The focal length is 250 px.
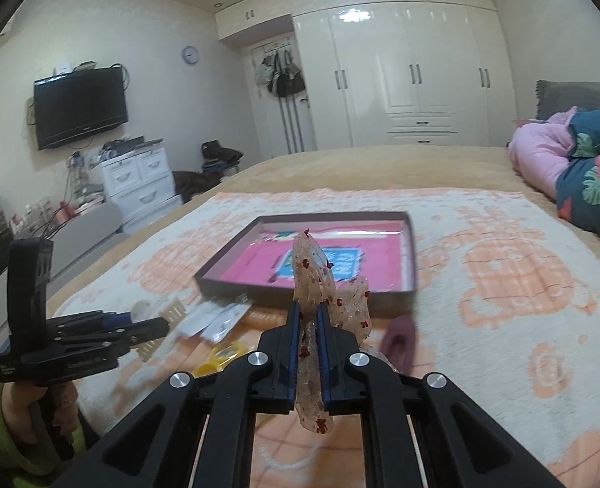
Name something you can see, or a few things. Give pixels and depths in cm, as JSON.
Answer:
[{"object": "speckled butterfly clip", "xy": [310, 273], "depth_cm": 12.7}]

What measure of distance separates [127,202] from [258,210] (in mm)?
1171

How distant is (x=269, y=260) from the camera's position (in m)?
0.428

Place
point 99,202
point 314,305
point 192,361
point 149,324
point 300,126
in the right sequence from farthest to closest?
point 300,126, point 99,202, point 192,361, point 149,324, point 314,305

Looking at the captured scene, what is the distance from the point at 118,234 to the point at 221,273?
122.1cm

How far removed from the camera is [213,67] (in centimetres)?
231.4

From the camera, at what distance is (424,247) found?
36.6 centimetres

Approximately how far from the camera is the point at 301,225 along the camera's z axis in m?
0.502

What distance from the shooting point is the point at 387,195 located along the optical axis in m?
0.599

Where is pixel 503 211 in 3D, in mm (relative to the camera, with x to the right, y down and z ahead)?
(454, -75, 425)

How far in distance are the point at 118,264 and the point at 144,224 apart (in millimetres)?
1060

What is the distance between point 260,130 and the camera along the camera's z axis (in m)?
3.335

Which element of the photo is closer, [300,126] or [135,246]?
[135,246]

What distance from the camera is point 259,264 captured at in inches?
16.63

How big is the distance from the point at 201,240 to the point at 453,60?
9.293 ft

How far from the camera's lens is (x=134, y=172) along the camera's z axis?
132.8 centimetres

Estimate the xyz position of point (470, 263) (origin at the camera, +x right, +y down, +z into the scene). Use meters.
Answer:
(0.248, 0.028, 0.305)

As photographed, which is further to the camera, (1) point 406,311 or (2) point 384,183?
(2) point 384,183
